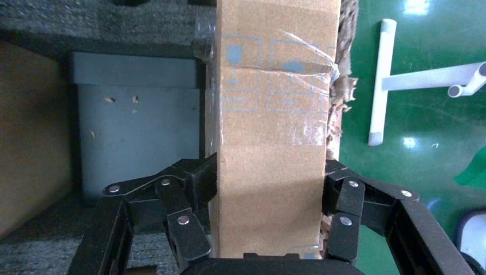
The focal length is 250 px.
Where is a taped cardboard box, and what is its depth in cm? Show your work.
Location: (277, 34)
Edges: (219, 126), (325, 130)
Span in the image = √((325 − 219)² + (130 − 126)²) = 106 px
Real span ≈ 5.1 cm
Depth = focal length × real span / span in the image = 250 × 5.1 / 106 = 12.0 cm
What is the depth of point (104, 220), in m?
0.086
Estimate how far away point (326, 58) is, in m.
0.116
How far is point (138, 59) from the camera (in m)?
0.348
